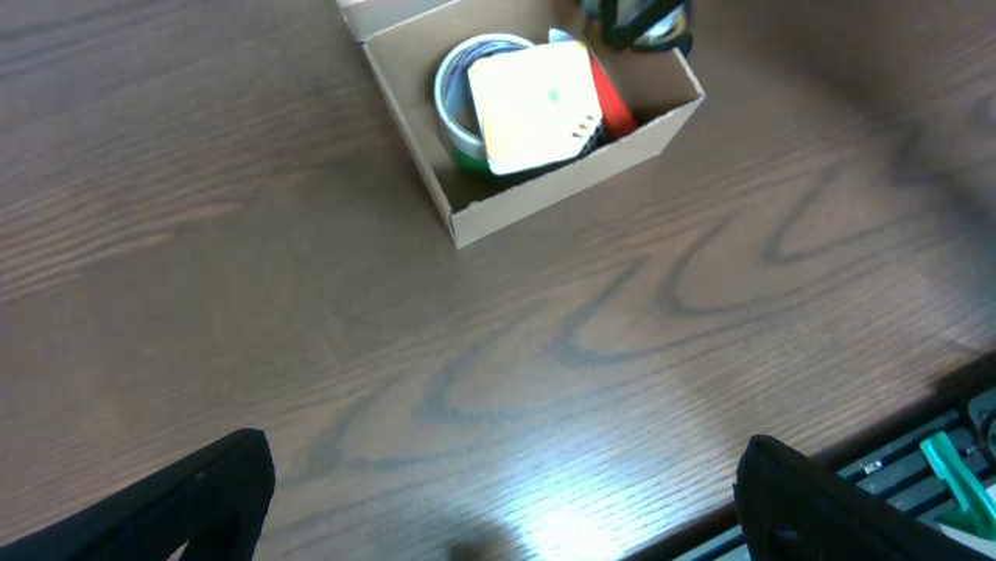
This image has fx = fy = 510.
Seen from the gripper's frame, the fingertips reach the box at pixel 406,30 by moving 65 mm to the left, 74 mm up and 317 mm forward.
